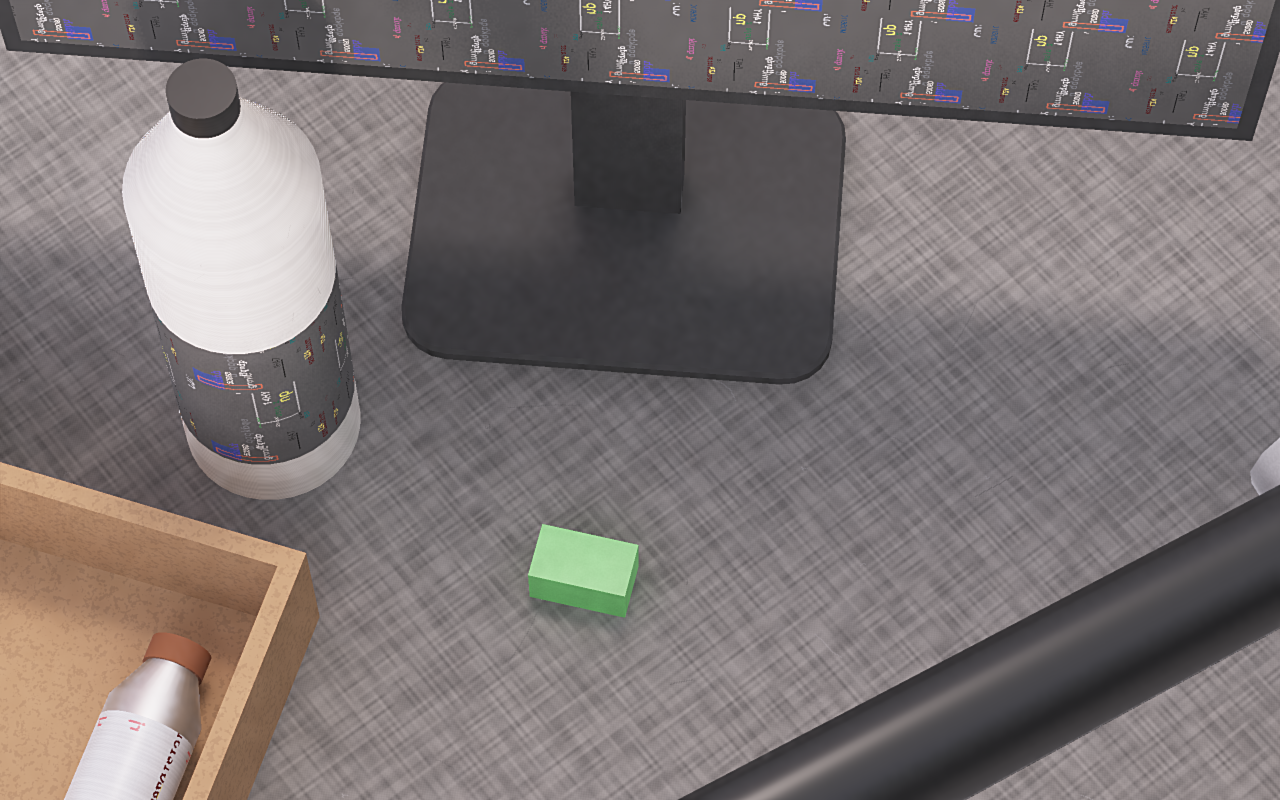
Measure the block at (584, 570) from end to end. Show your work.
Actual size ≈ 5.1 cm
Edge pixels: (532, 559), (634, 581)
Size in pixels = √((634 − 532)² + (581 − 559)²) = 104 px
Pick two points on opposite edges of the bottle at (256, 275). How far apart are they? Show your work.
Actual size ≈ 8.5 cm
Edge pixels: (148, 294), (335, 262)
Size in pixels = √((335 − 148)² + (294 − 262)²) = 190 px
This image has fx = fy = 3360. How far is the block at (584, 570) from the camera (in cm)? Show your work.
Distance from the camera = focal length × actual size / size in pixels = 3360 × 5.1 / 104 = 164.8 cm
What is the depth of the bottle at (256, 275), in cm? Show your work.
Distance from the camera = focal length × actual size / size in pixels = 3360 × 8.5 / 190 = 150.3 cm
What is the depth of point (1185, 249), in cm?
173.5
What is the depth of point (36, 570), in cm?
165.0
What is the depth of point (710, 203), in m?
1.737
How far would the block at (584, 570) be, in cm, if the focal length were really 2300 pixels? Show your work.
Distance from the camera = focal length × actual size / size in pixels = 2300 × 5.1 / 104 = 112.8 cm
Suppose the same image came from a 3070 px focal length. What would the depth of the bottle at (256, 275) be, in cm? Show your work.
Distance from the camera = focal length × actual size / size in pixels = 3070 × 8.5 / 190 = 137.3 cm
